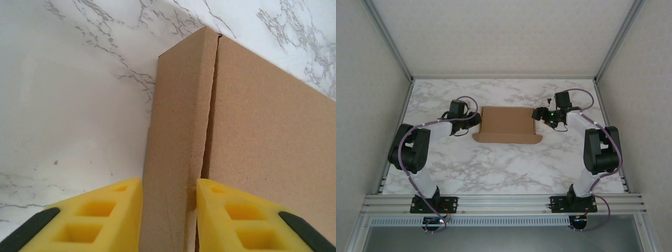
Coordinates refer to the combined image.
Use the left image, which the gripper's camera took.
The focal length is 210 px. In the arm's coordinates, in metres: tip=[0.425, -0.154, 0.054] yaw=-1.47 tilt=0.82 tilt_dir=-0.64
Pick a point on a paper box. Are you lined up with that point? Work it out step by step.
Paper box: at (263, 131)
Spot straight below the gripper: (129, 174)
Error right in the image: about 0.058 m
Error up in the image: about 0.027 m
Image right, in the arm's axes = (cos(yaw), sin(yaw)) = (cos(-1.47), sin(-1.47)) = (0.101, -0.995)
Image up, in the arm's axes = (-sin(yaw), cos(yaw)) = (0.995, 0.101)
Move = error right * image right + error up * image up = 0.058 * (0.101, -0.995) + 0.027 * (0.995, 0.101) = (0.033, -0.055) m
Goal = tip + move = (0.425, -0.154) + (0.033, -0.055) = (0.458, -0.209) m
Length of the move = sqrt(0.033^2 + (-0.055)^2) = 0.064 m
Lined up (within 0.02 m)? 0.064 >= 0.02, so no
